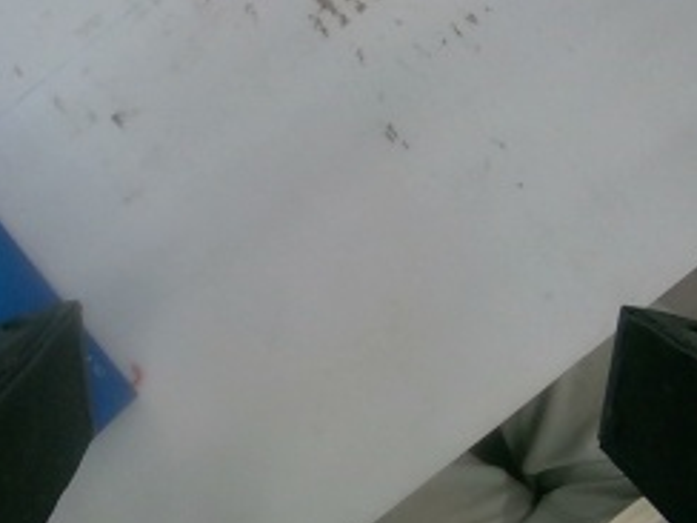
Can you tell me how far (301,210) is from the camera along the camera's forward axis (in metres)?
0.332

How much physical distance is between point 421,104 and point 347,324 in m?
0.124

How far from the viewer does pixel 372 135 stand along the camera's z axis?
33.7 cm

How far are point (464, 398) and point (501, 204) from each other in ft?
0.352

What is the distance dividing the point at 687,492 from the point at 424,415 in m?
0.265

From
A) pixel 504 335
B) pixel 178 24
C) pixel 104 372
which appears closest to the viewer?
pixel 104 372

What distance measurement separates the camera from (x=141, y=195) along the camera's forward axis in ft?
1.050

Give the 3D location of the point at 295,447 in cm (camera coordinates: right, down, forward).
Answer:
(-2.9, 10.1, 33.2)

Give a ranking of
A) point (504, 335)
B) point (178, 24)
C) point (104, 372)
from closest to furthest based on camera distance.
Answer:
1. point (104, 372)
2. point (178, 24)
3. point (504, 335)

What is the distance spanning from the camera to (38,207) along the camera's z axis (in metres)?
0.313

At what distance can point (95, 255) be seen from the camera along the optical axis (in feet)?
1.039

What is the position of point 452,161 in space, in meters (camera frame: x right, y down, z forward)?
(0.055, -0.053, 0.344)

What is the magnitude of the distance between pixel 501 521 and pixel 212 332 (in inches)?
12.62

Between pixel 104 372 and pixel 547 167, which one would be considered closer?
pixel 104 372

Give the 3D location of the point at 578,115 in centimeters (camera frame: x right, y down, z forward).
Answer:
(12.3, -7.8, 35.3)

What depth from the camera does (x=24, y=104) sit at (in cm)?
31.2

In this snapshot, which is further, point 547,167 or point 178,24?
point 547,167

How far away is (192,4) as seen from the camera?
0.324 meters

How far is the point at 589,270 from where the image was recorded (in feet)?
1.161

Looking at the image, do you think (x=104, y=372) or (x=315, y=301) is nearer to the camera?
(x=104, y=372)

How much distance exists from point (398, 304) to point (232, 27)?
17.1cm

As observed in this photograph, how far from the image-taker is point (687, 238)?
0.361 metres

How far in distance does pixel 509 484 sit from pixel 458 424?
0.766 feet
